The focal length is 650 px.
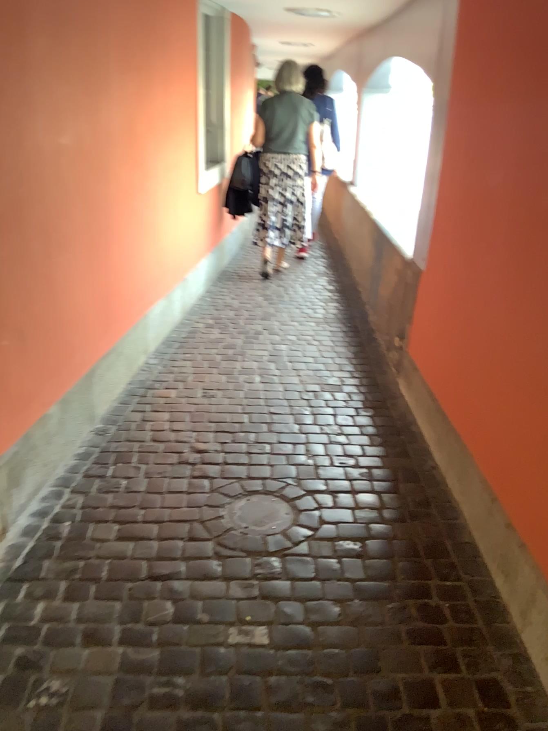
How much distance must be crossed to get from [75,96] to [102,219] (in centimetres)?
58

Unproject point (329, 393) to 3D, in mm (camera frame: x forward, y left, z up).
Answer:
(3332, -284, -147)

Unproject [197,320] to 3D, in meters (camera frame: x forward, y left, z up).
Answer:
(4.30, 0.51, 0.30)

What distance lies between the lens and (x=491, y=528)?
2.07 metres

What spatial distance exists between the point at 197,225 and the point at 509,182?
10.3 feet

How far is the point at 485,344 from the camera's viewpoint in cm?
221

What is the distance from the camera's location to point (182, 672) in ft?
5.70

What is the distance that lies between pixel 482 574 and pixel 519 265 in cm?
99

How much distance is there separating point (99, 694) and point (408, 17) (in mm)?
3464

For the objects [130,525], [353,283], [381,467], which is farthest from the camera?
[353,283]

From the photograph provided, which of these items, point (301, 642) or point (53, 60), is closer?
point (301, 642)

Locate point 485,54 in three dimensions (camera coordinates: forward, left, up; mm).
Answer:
(2264, -736, 1083)

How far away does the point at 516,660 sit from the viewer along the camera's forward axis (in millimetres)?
1812

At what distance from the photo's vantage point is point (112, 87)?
293 cm

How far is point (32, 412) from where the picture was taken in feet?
7.77

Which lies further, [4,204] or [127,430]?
[127,430]

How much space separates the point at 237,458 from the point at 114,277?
1158 mm

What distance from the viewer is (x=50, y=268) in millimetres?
2463

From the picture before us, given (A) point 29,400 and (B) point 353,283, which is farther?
(B) point 353,283

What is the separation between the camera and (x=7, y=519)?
223 centimetres

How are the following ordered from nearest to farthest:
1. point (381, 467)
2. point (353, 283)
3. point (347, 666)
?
1. point (347, 666)
2. point (381, 467)
3. point (353, 283)

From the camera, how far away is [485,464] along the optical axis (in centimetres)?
216

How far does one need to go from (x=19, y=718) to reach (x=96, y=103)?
7.59ft
